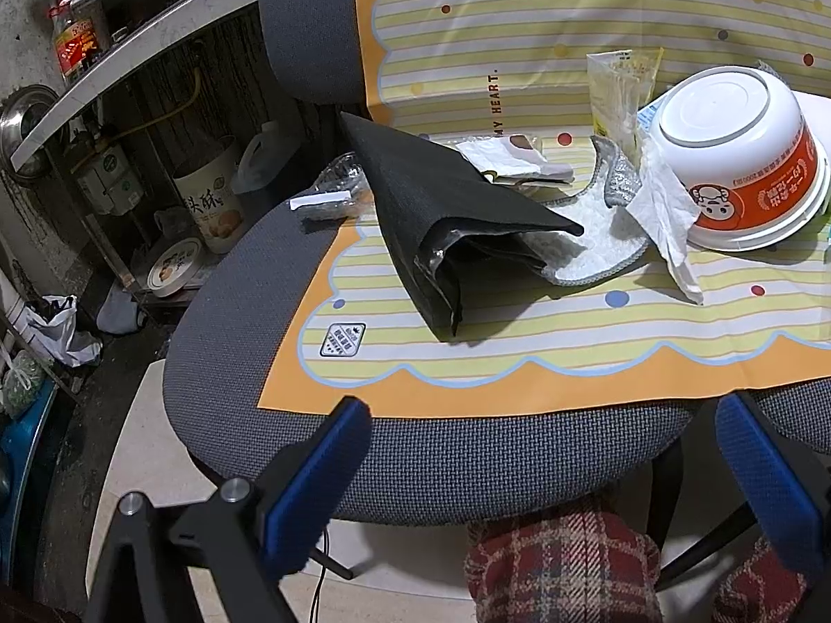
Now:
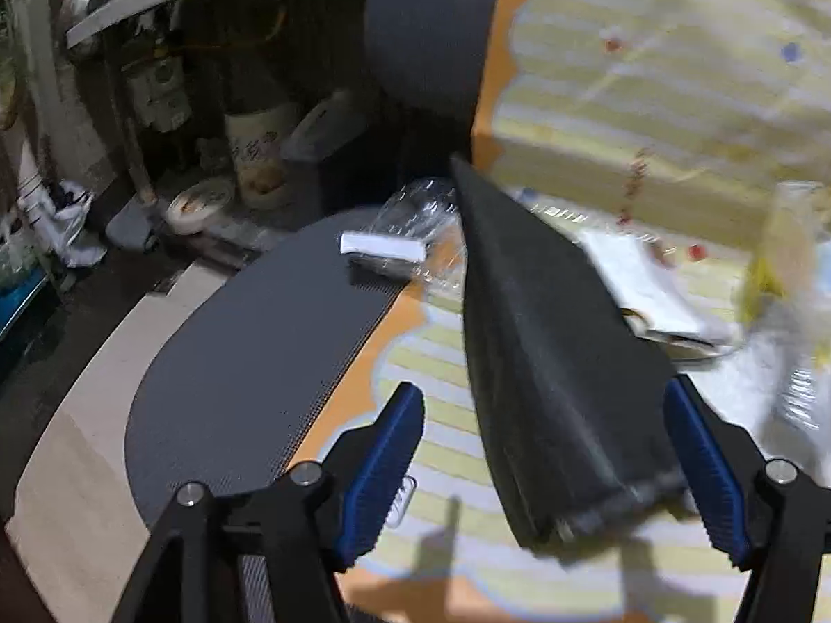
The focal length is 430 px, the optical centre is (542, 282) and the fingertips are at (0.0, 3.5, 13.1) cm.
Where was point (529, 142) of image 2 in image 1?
[409, 99]
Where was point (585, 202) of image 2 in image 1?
[467, 130]
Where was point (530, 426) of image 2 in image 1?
[394, 218]
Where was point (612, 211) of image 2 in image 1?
[489, 128]
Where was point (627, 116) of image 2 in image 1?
[473, 55]
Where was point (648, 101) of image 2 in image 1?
[483, 38]
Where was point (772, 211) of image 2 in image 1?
[590, 78]
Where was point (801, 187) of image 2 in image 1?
[612, 54]
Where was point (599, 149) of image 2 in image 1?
[461, 85]
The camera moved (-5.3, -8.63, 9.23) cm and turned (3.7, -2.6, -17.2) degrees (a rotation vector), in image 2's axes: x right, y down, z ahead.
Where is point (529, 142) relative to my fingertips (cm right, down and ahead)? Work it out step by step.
Match in image 1: (409, 99)
Lens distortion: too large to triangulate
Depth by eye ≈ 34.8 cm
Right of the camera ≈ -1.1 cm
Down from the camera ≈ -11.7 cm
Offset = (right, down, depth) − fingertips = (-1.1, -11.7, 34.8) − (0.0, 3.5, 13.1) = (-1.1, -15.2, 21.7) cm
If I closed now, would that point be between the fingertips? no
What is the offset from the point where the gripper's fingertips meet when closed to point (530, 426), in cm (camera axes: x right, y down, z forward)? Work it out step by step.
Match in image 1: (394, 218)
Lens distortion: small
With the camera's turn undone = (394, 218) rotated by (-3.7, 2.6, 17.2) degrees = (437, 209)
Parallax in y = 209 − 426 = -217 px
Pixels from centre = 209 − 282 = -73 px
Depth = (focal length × move down − pixels from centre × move ahead) ÷ parallax = (430 × (-8.63) − (-73) × 9.23) ÷ (-217) = (-3710.9 − (-673.79)) ÷ (-217) = -3037.11 ÷ (-217) = 14.0 cm
Right of the camera ≈ -0.4 cm
Down from the camera ≈ 4.9 cm
Offset = (right, down, depth) − fingertips = (-0.4, 4.9, 14.0) − (0.0, 3.5, 13.1) = (-0.4, 1.4, 0.9) cm
If I closed now, would that point be between the fingertips? maybe
